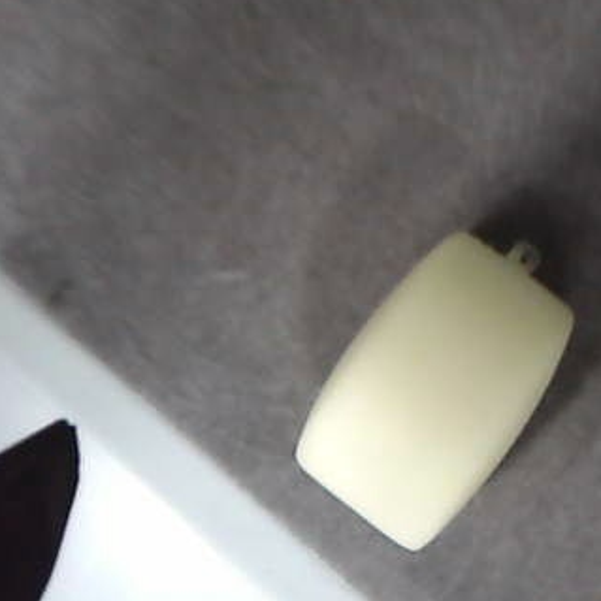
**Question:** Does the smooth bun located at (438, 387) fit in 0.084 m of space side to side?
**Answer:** Yes.

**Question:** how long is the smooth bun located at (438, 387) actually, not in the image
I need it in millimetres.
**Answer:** 71 mm or so.

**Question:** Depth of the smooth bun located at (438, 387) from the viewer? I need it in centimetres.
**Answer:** Around 16.1 cm.

